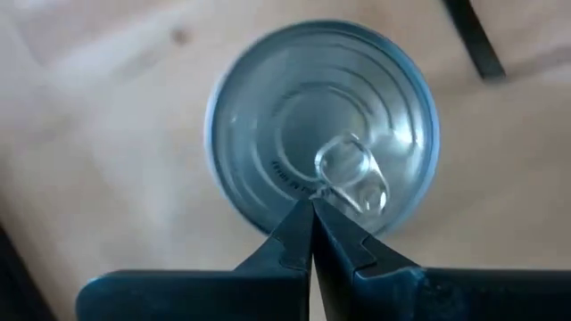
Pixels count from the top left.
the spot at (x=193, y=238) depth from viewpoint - 13.7 centimeters
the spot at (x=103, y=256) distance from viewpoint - 13.5 centimeters
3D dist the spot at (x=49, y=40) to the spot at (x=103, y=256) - 10.3 centimeters
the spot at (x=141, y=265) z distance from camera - 13.6 centimeters
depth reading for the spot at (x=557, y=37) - 14.3 centimeters
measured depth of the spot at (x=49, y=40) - 13.2 centimeters
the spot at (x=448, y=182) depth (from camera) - 14.2 centimeters
